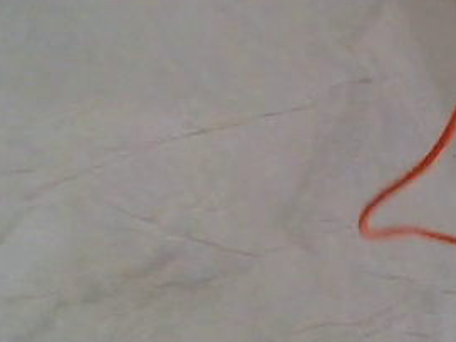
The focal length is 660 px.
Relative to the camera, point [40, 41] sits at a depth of 22.1cm.
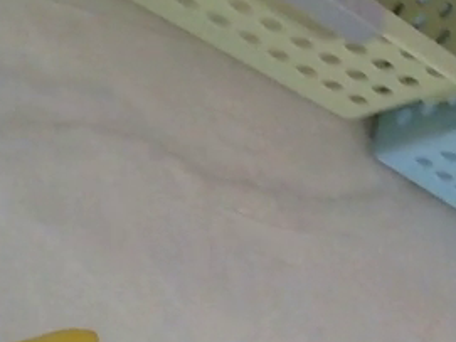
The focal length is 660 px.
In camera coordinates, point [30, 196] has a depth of 22.6cm.
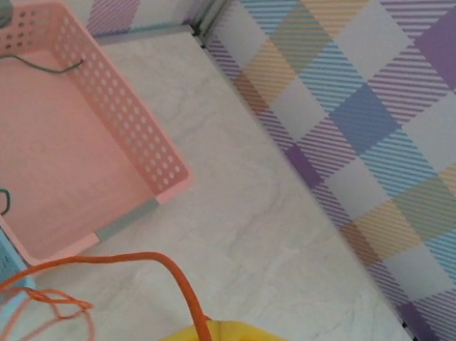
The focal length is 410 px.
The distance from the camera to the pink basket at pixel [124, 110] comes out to 51.3cm.
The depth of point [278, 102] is 76.8cm.
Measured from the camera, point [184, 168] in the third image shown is 48.2cm away.
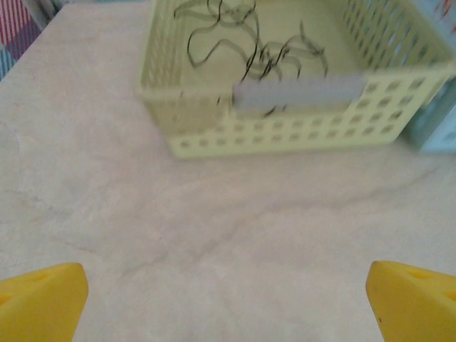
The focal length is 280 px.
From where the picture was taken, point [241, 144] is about 22.7cm away.
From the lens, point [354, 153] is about 23.7cm away.
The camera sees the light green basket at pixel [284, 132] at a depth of 21.4cm.
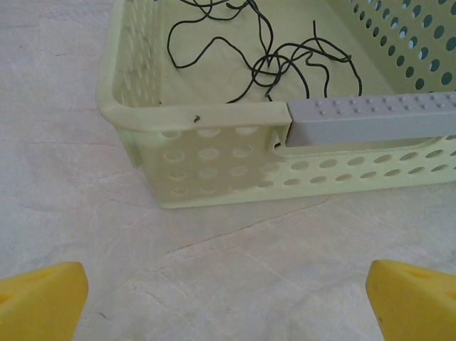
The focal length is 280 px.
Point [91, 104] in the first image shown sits 22.6cm from the camera.
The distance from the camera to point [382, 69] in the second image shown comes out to 25.2cm.
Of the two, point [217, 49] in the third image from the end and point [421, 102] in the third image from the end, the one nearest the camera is point [421, 102] in the third image from the end.
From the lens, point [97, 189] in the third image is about 49.6cm away.
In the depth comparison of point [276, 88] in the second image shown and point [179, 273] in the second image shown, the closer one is point [179, 273] in the second image shown.
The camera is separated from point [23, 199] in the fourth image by 23.8cm.
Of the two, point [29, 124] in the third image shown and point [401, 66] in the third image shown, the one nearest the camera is point [29, 124] in the third image shown.
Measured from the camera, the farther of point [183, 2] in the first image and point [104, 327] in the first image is point [183, 2] in the first image.
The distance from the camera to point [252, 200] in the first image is 25.2cm.
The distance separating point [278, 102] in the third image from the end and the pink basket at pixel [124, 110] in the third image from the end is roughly 34.1cm.
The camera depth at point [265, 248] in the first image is 25.1cm.
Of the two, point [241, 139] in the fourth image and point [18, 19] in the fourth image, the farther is point [18, 19] in the fourth image.
